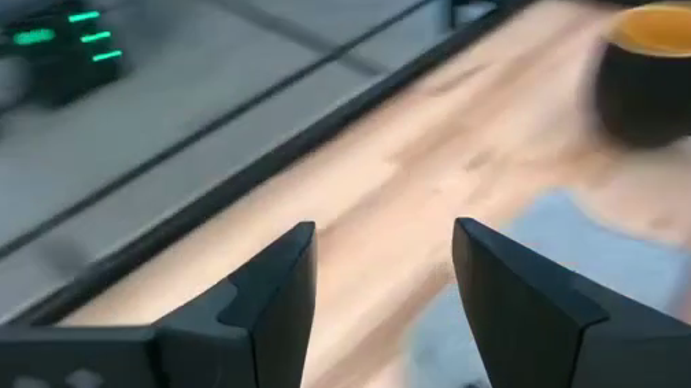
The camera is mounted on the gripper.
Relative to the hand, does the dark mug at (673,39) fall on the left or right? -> Right.
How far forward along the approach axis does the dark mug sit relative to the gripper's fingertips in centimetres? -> 30.5 centimeters.
